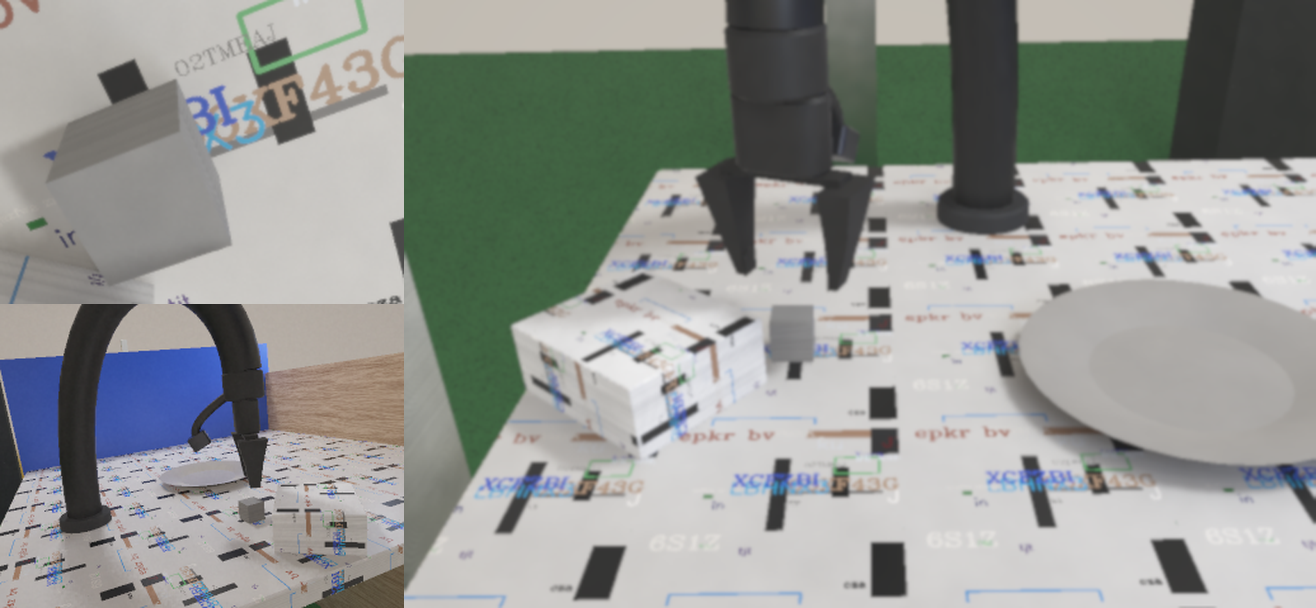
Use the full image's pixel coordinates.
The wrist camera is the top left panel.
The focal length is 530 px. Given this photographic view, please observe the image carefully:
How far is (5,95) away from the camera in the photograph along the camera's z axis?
131mm

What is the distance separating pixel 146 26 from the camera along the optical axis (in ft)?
0.411

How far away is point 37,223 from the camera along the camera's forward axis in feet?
0.490

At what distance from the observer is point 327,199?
0.498 feet

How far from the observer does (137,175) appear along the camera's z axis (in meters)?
0.109

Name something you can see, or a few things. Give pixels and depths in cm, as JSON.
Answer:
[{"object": "block", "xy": [141, 186], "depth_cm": 11.0}]

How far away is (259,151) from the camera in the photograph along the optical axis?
0.143 meters

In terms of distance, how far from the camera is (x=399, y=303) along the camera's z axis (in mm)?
172

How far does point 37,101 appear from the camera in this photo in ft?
0.433
